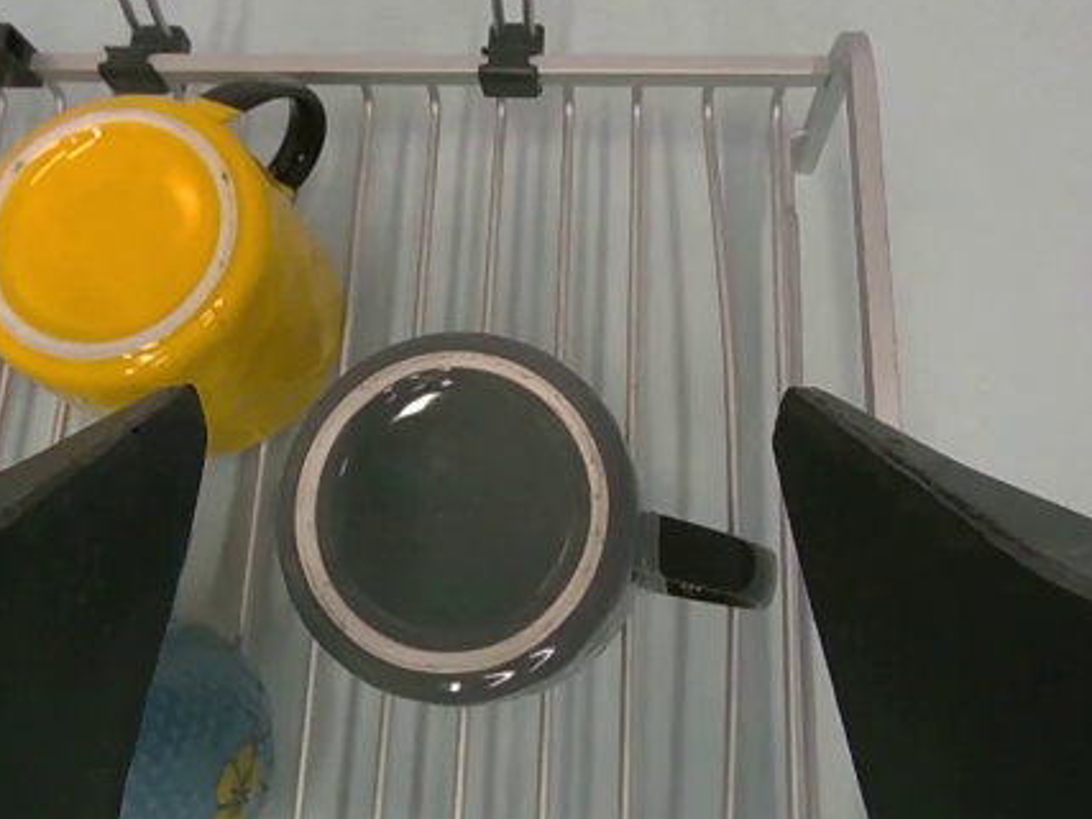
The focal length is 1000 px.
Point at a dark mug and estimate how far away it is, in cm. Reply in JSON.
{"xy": [469, 536], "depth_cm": 22.2}
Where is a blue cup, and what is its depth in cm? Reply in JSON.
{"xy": [203, 763], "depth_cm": 24.3}
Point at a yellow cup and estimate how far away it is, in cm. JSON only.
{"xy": [144, 259], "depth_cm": 25.3}
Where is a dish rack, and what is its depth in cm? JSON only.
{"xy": [594, 208], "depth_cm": 37.7}
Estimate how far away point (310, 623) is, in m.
0.219
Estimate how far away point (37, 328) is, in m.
0.248
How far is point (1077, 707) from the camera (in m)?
0.074
